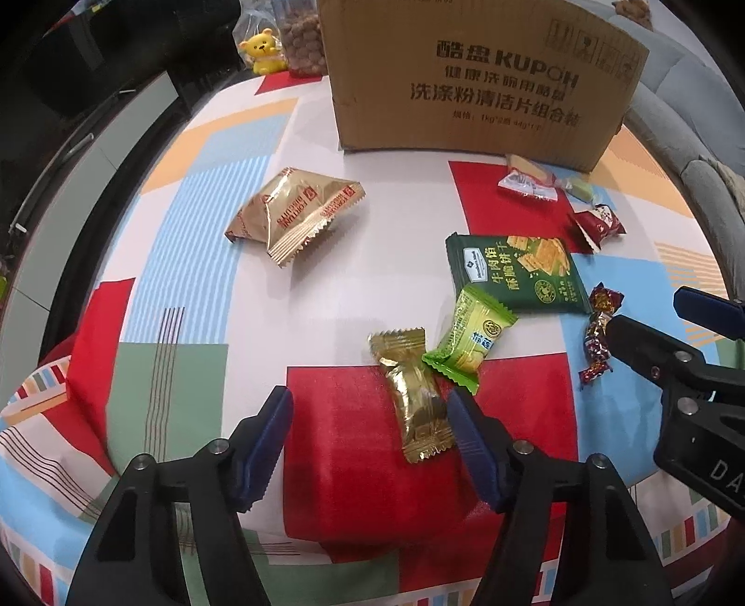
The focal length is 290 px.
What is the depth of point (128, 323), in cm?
15.9
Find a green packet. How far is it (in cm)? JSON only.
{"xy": [531, 274], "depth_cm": 13.8}
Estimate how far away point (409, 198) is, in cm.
17.7
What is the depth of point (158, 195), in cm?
21.4
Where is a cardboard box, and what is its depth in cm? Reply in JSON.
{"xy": [451, 83], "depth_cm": 13.4}
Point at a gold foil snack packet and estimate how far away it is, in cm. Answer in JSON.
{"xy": [396, 350], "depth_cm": 13.1}
